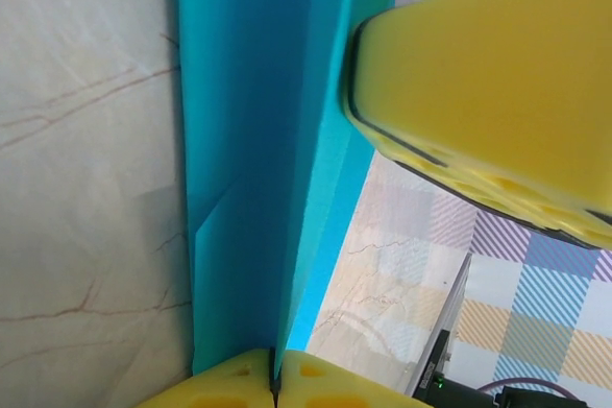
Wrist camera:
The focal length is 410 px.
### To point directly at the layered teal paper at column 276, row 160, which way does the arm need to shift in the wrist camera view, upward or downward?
up

